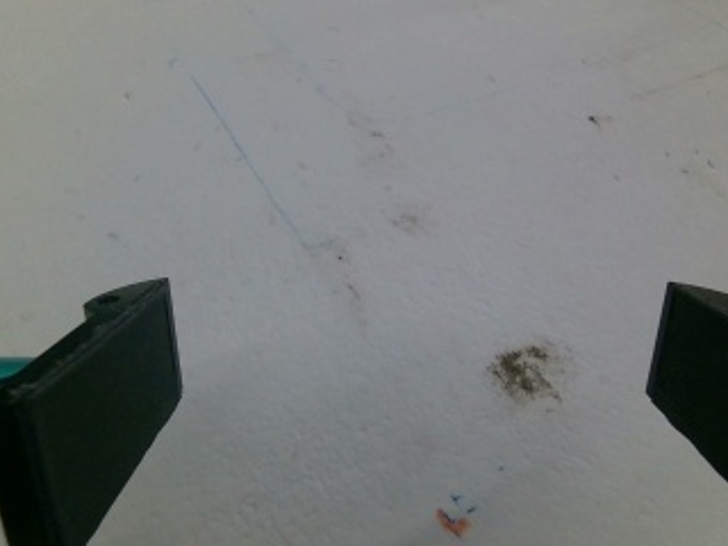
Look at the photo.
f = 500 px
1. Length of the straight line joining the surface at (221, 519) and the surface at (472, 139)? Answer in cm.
18.8 cm
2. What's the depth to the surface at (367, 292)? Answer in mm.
Close to 177 mm.
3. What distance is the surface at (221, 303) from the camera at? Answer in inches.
About 6.7 in.
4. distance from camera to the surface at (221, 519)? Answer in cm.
13.0 cm from the camera.
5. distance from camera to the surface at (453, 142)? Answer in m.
Looks like 0.232 m.
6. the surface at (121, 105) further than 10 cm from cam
Yes.
